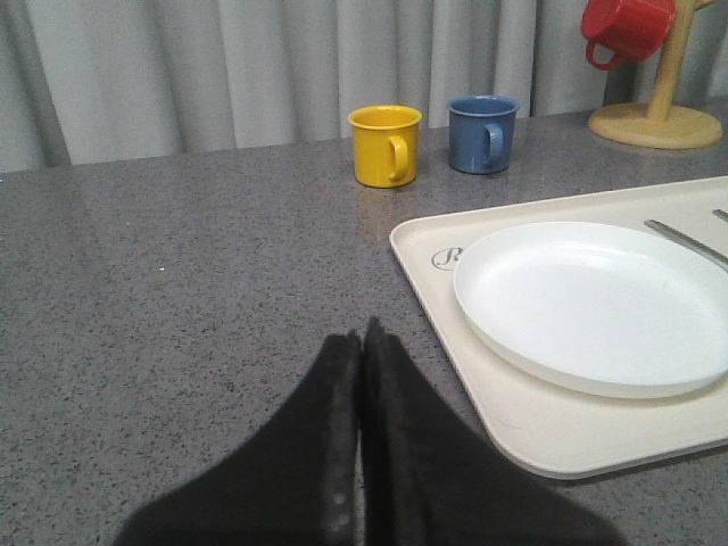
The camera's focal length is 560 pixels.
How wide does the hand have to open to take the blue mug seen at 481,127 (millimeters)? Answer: That'd be about 67 millimetres.
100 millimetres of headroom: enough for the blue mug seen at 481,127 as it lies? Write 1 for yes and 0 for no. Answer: 1
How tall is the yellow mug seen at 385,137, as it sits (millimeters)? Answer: Its top is 69 millimetres up.
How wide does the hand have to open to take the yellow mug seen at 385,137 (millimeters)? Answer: About 66 millimetres across.
